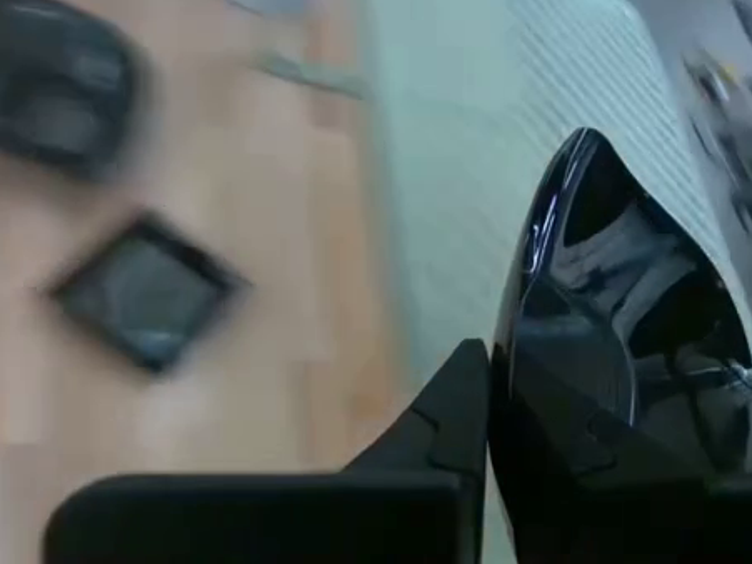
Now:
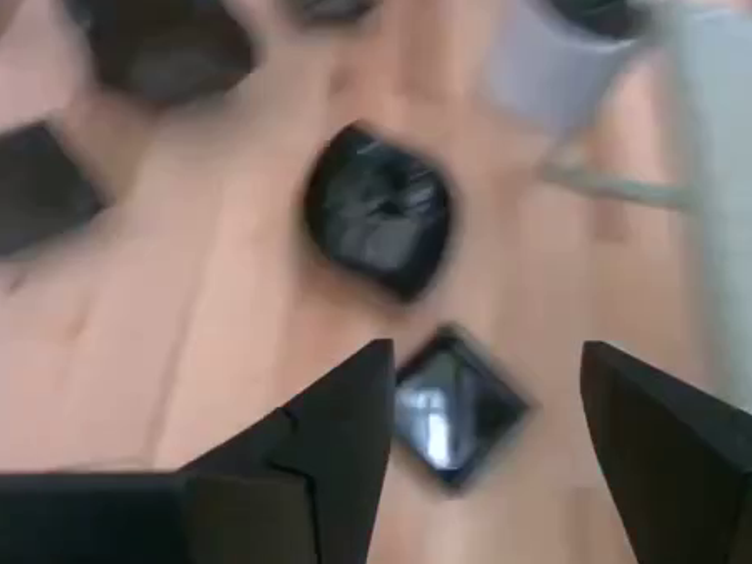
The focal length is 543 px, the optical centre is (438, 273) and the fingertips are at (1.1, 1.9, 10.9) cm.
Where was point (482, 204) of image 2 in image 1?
[183, 82]
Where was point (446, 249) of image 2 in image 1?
[132, 126]
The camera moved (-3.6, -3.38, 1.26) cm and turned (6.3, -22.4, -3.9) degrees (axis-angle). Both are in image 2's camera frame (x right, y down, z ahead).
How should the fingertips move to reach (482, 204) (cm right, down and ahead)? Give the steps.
Match in image 1: (183, 82)
Lens distortion: small
Corrected for the turn = (183, 82) rotated by (-6.3, 22.4, 3.9) degrees = (425, 153)
Disparity in x = 425 - 482 = -57 px
Pixels from centre = 425 - 438 = -13 px
Depth = (focal length * move right - pixels from centre * move ahead) / disparity = (543 * (-3.6) - (-13) * 1.26) / (-57) = (-1954.8 - (-16.38)) / (-57) = -1938.42 / (-57) = 34.0 cm
Right of the camera = (x - centre x) * depth / focal length = (482 - 438) * 34.0 / 543 = 2.8 cm
Down from the camera = (y - centre y) * depth / focal length = (204 - 273) * 34.0 / 543 = -4.3 cm
Offset = (right, down, depth) - fingertips = (2.8, -4.3, 34.0) - (1.1, 1.9, 10.9) = (1.7, -6.2, 23.1) cm
Is that point where the fingertips would close? no
